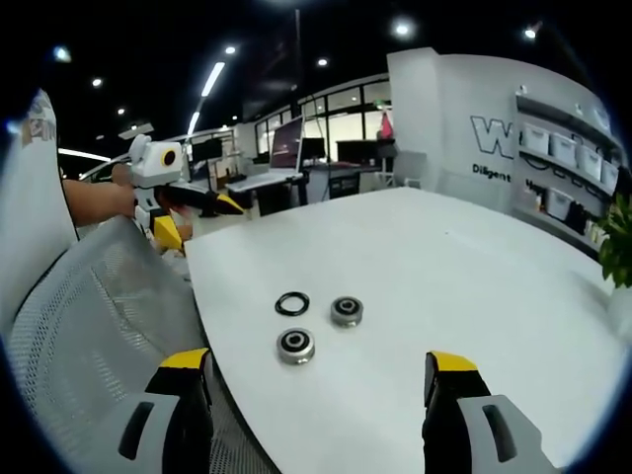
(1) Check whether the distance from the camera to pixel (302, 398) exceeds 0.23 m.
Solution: nope
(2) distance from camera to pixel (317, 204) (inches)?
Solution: about 30.9 in
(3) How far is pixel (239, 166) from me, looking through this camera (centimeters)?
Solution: about 385.8 cm
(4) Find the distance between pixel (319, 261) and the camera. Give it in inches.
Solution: about 15.8 in
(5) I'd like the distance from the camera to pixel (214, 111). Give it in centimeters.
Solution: about 337.9 cm
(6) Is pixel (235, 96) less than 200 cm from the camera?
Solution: nope
